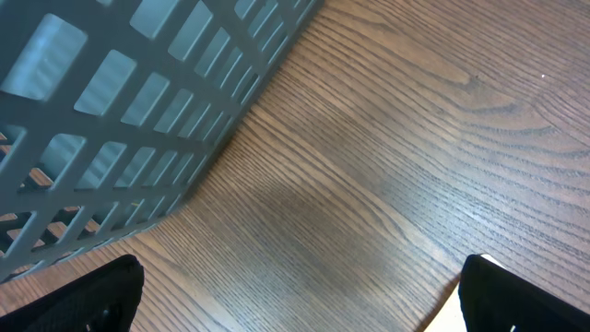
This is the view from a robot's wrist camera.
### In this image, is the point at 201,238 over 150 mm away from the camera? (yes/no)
yes

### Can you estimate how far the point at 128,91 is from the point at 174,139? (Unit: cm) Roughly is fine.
I'd say 5 cm.

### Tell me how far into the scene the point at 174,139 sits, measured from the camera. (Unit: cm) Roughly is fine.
It's 17 cm away.

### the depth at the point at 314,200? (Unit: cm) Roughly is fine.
About 26 cm from the camera.

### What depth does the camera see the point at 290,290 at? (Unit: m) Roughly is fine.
About 0.25 m from the camera.

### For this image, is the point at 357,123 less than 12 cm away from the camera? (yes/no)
no

